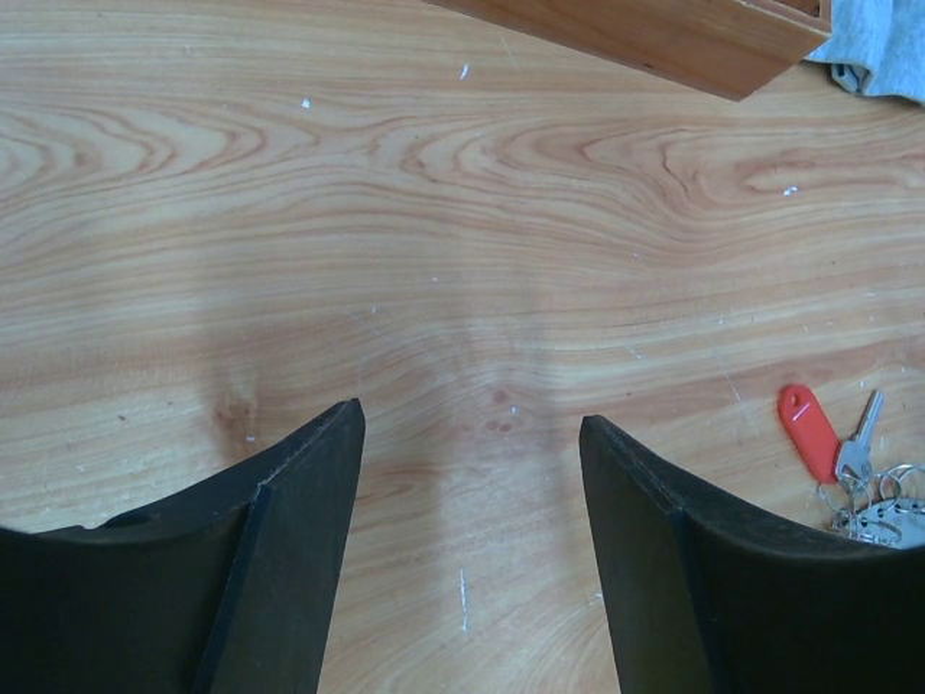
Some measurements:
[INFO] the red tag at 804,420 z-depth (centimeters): 25.0
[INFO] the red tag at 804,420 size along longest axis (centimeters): 4.6
